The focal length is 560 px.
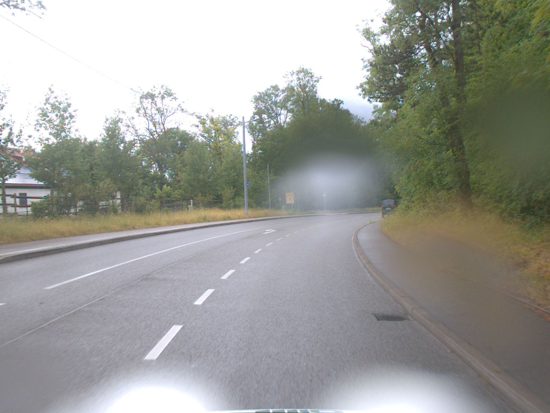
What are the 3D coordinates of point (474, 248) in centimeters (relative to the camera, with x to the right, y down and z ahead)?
(399, 80, 1117)

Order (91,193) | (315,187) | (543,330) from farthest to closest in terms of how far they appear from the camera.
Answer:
(315,187) > (91,193) > (543,330)

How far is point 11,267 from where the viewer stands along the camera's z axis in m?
12.6

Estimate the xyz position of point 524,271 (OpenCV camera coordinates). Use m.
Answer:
(3.65, 0.91, 8.15)

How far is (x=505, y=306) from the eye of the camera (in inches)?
289

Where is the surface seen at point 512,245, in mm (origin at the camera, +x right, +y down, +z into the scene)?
(4106, 649, 9640)

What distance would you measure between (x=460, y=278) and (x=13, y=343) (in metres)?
7.21

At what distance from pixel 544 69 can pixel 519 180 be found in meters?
6.25

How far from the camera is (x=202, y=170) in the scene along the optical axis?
184 feet

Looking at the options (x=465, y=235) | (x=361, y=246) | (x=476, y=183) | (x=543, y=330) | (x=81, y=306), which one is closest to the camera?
(x=543, y=330)

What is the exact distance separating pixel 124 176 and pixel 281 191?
38521 mm

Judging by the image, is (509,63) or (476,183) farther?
(476,183)

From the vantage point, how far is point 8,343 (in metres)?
5.81

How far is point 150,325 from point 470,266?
6139 mm

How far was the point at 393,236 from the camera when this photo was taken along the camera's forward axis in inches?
807

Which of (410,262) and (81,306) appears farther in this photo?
(410,262)

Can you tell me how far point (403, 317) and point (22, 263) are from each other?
9942 millimetres

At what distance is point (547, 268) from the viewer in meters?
8.18

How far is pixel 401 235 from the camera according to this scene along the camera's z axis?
18808 mm

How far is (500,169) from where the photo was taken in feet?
38.5

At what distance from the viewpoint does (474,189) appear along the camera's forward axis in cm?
1572

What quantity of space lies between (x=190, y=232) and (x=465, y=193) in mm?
14730

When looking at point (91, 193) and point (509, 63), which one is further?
point (91, 193)
